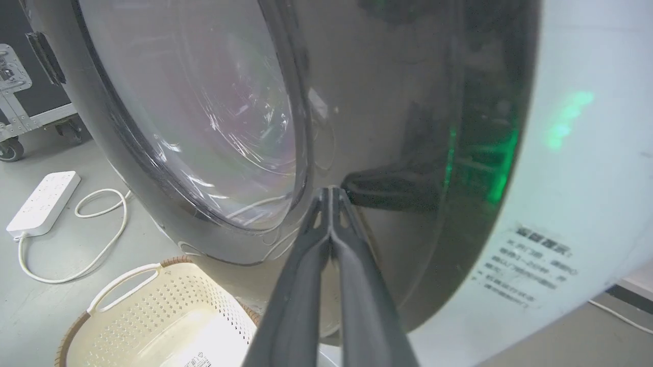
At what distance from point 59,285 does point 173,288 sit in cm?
32.4

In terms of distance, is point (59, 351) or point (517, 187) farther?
point (59, 351)

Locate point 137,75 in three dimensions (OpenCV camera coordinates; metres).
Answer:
(-0.213, -0.121, 0.275)

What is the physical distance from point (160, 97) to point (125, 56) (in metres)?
0.053

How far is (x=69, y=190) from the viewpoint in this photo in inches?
28.75

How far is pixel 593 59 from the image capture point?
65 mm

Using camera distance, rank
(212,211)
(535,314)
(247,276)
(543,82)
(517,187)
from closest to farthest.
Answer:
(543,82)
(517,187)
(535,314)
(247,276)
(212,211)

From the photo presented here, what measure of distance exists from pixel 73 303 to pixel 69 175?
1.536 feet

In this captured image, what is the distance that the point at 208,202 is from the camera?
0.297 metres

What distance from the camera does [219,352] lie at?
0.462 meters

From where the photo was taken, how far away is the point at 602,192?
0.079m

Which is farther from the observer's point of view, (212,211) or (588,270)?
(212,211)

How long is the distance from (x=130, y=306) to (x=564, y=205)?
0.570 m

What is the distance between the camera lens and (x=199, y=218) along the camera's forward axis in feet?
0.965

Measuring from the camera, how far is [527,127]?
8.2 cm

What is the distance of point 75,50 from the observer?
10.36 inches

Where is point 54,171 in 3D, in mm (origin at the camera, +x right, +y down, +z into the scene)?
(-928, -36, 807)

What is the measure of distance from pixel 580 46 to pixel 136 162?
39.5 cm

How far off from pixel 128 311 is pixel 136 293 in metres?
0.035

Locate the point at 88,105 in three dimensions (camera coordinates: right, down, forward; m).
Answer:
(-0.289, -0.093, 0.291)

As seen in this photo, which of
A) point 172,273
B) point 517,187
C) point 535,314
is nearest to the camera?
point 517,187

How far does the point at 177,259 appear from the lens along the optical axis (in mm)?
434

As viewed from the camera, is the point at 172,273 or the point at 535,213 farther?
the point at 172,273
